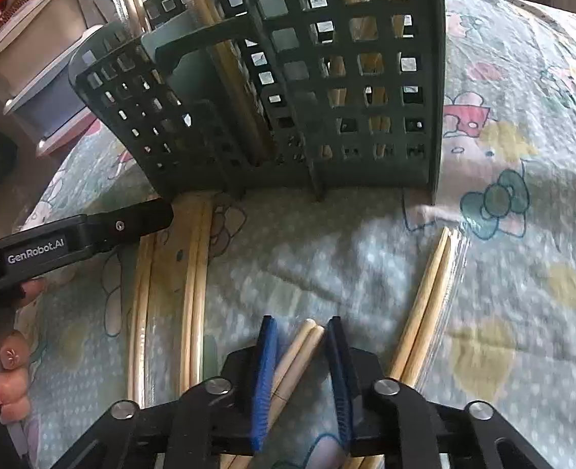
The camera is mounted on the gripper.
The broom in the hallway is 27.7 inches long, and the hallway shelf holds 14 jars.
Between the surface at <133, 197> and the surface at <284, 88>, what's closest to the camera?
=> The surface at <284, 88> is closer.
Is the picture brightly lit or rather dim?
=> Rather dim
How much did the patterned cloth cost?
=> I can't tell the cloth's price from a photo.
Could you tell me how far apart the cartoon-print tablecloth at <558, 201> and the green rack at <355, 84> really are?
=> I get 115 millimetres.
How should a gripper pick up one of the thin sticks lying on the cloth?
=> Pinch it gently near the middle
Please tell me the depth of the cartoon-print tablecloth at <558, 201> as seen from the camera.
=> That's 110 millimetres.
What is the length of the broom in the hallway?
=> The broom in the hallway is 27.7 inches long.
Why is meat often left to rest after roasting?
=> So it keeps more of its juices
